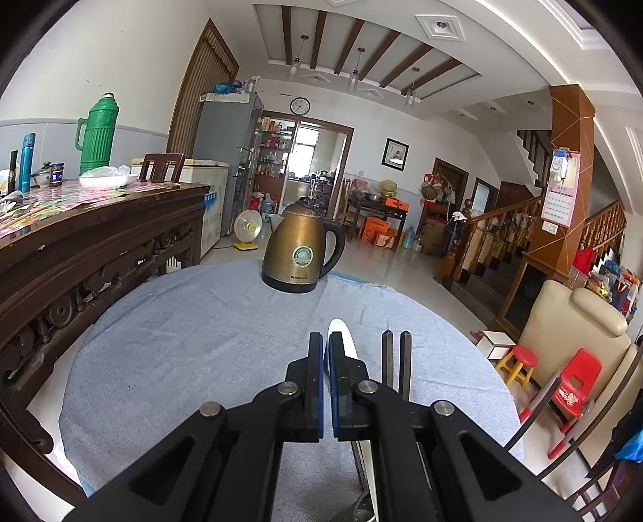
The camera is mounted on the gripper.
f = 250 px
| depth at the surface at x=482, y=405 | 0.3 meters |
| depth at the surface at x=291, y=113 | 3.8 meters |
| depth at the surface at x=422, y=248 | 4.7 meters |
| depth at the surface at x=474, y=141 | 4.1 meters |
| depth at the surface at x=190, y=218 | 0.7 meters |
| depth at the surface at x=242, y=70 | 2.9 meters |
